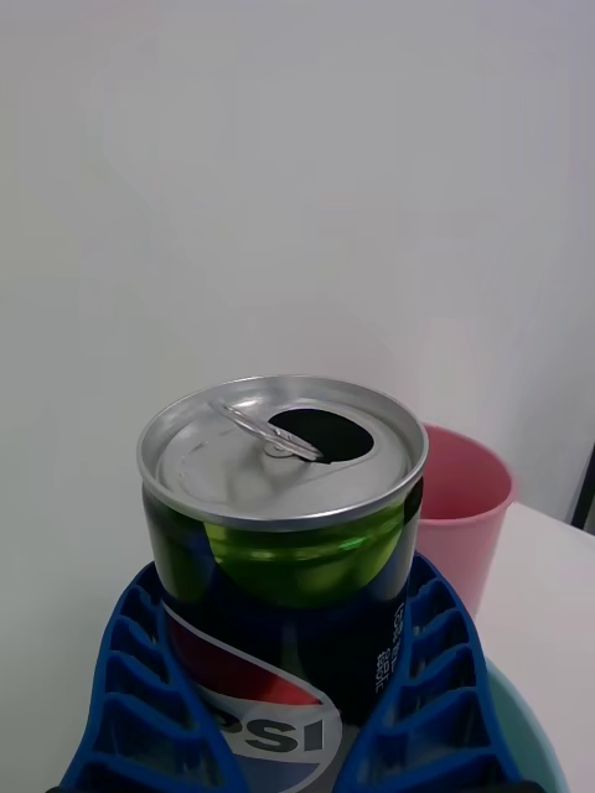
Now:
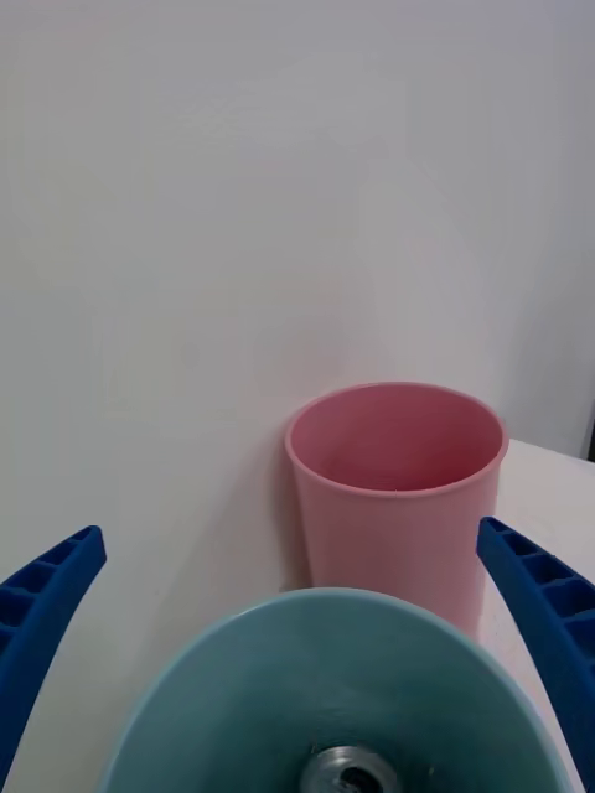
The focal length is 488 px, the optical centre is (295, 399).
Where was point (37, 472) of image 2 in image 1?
[93, 449]
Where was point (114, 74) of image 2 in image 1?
[226, 114]
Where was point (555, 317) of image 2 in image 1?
[558, 387]
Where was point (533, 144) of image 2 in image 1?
[559, 226]
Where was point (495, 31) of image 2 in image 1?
[539, 124]
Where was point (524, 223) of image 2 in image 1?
[542, 296]
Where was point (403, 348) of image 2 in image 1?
[421, 392]
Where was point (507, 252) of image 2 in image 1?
[524, 319]
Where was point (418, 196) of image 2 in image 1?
[454, 256]
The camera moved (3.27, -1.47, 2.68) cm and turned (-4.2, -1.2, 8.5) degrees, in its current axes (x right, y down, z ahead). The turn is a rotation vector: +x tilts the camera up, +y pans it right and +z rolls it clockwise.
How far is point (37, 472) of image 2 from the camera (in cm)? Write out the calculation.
Match in image 1: (93, 449)
Lens distortion: small
With the camera's turn undone = (93, 449) rotated by (4.2, 1.2, -8.5) degrees = (113, 441)
Shift in x = 113 - 37 = 76 px
Pixels from centre = 113 - 295 = -182 px
Depth = (focal length × move right - pixels from centre × move ahead) / shift = (488 × 3.27 - (-182) × 2.68) / 76 = (1595.76 - (-487.76)) / 76 = 2083.52 / 76 = 27.4 cm
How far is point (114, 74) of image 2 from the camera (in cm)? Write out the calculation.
Match in image 1: (226, 114)
Lens distortion: small
With the camera's turn undone = (226, 114) rotated by (4.2, 1.2, -8.5) degrees = (188, 79)
Shift in x = 188 - 114 = 74 px
Pixels from centre = 188 - 295 = -107 px
Depth = (focal length × move right - pixels from centre × move ahead) / shift = (488 × 3.27 - (-107) × 2.68) / 74 = (1595.76 - (-286.76)) / 74 = 1882.52 / 74 = 25.4 cm
